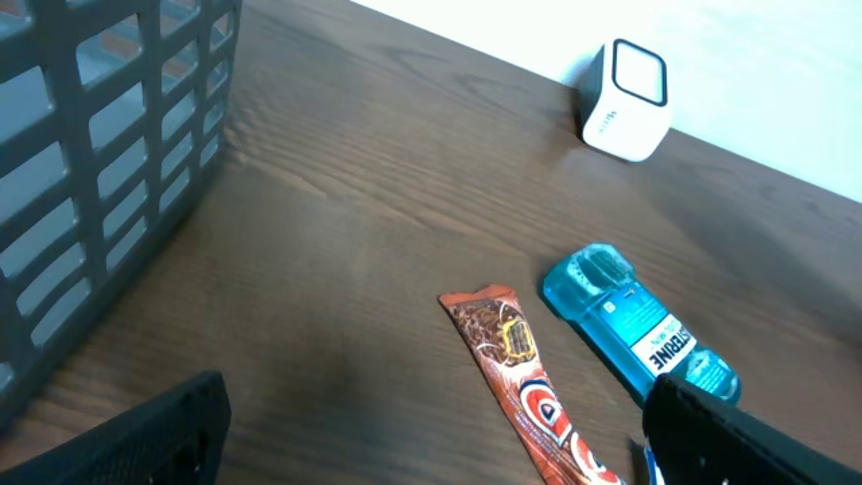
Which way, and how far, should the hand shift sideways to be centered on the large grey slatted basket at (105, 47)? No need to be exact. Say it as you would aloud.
Left by four inches.
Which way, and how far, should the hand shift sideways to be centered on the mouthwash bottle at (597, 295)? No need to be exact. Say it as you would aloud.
Right by four inches.
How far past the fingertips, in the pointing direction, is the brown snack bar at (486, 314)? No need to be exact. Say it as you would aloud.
Six inches.
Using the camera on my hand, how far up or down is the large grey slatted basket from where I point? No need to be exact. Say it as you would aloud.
Up by three inches.
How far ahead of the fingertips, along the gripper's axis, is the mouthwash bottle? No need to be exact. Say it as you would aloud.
Seven inches.
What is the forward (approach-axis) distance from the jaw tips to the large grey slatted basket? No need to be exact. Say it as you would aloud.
Three inches.
